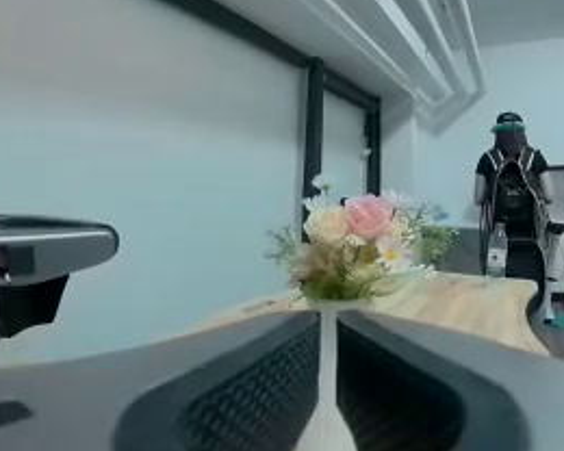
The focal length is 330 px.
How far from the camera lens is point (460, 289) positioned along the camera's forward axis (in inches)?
42.21

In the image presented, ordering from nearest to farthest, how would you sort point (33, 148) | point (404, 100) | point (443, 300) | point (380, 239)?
point (380, 239) → point (33, 148) → point (443, 300) → point (404, 100)

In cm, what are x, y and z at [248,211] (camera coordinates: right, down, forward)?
(-15.4, -6.2, 151.0)

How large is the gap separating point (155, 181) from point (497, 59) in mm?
3416

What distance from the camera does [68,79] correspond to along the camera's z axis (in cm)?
84.0

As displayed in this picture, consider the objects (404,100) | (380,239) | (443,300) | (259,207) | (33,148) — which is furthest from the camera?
(404,100)

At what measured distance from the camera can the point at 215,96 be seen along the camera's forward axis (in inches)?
50.46

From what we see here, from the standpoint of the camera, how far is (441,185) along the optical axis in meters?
3.16

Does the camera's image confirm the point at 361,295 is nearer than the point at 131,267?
Yes

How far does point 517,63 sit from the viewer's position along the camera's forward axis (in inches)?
99.28

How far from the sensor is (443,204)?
124.70 inches

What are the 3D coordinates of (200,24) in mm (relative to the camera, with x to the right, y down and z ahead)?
(-354, -798, 1163)

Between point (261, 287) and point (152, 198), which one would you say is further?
point (261, 287)

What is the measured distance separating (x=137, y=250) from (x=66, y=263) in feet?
3.16

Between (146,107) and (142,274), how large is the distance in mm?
576

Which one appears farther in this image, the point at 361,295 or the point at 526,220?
the point at 526,220

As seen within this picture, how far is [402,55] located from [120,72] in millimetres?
1879

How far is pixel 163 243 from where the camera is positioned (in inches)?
46.88

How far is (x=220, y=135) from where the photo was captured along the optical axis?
133.0 cm

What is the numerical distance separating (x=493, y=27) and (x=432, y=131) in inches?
53.13

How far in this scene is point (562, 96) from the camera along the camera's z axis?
2306 mm

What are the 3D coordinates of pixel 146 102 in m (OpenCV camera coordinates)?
(-0.483, -0.408, 1.058)

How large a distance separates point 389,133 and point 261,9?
1.56 metres
